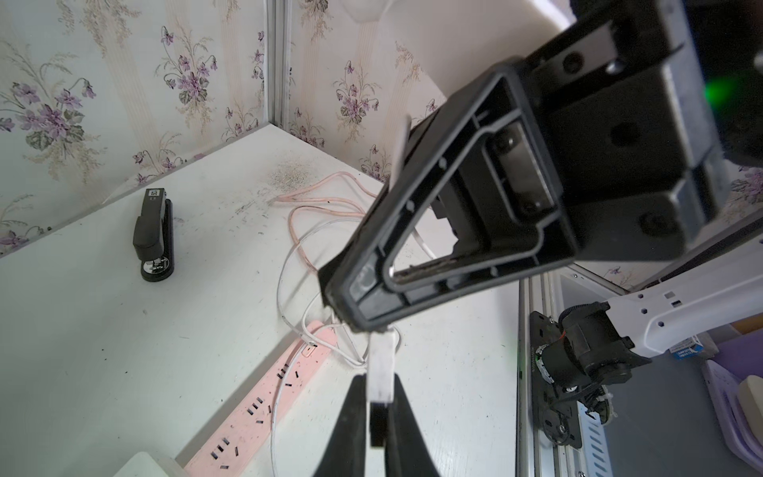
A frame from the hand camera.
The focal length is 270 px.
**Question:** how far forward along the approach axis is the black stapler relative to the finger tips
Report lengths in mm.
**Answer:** 251 millimeters

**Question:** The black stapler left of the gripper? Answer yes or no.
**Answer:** Yes

